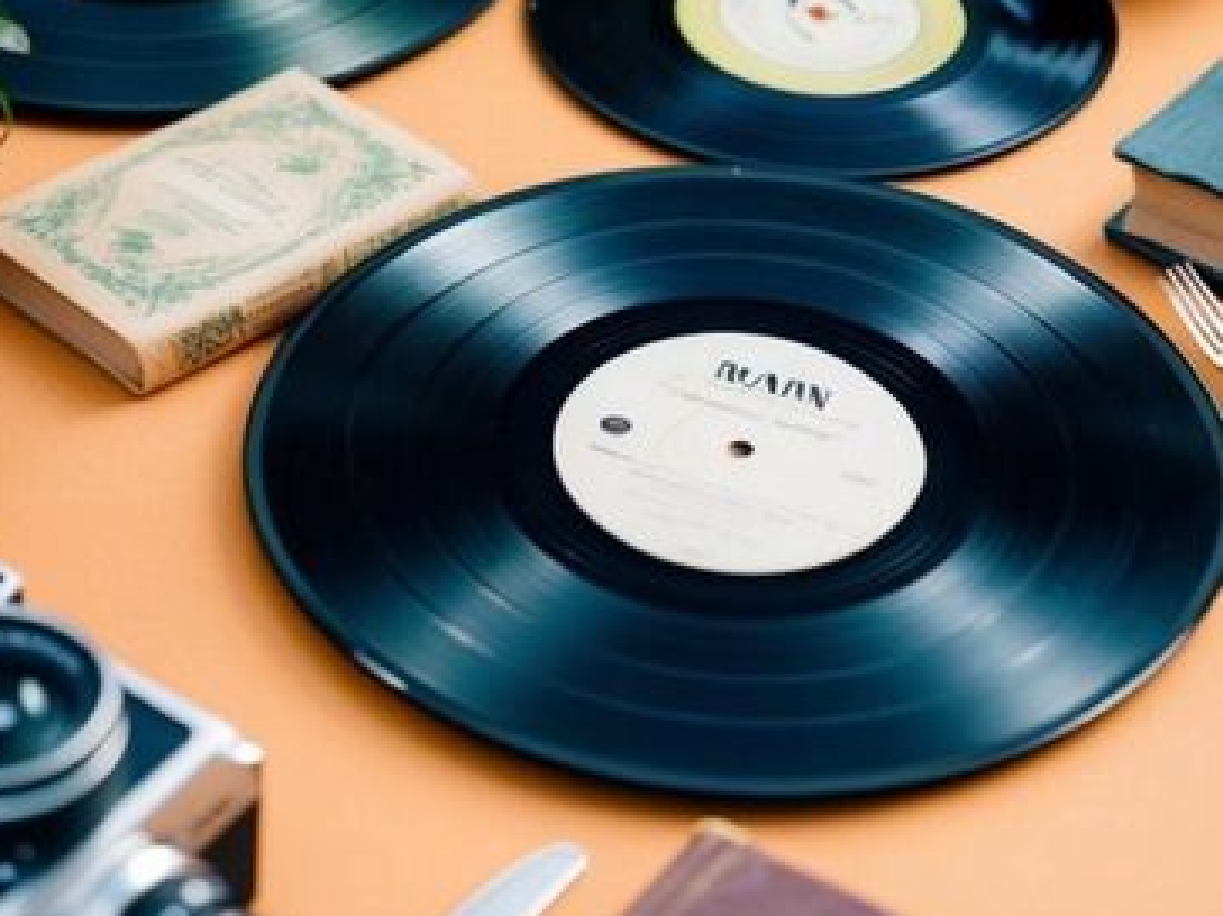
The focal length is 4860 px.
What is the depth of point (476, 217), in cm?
196.6
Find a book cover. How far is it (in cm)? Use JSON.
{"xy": [210, 227], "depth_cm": 196.0}
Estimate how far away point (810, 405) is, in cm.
187.8
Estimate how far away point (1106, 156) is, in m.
2.04
